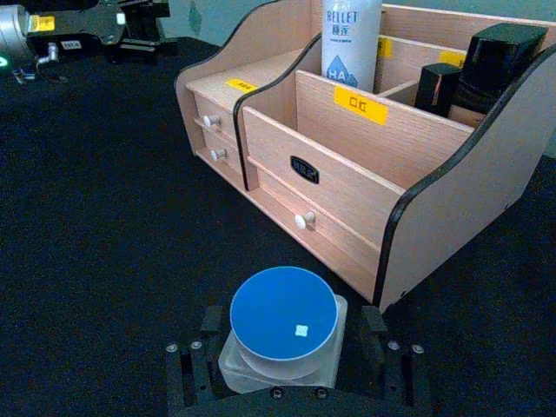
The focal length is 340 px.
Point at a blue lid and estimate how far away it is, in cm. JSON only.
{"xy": [284, 310], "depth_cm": 16.5}
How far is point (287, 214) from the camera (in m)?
0.294
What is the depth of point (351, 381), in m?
0.194
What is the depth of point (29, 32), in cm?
34.9
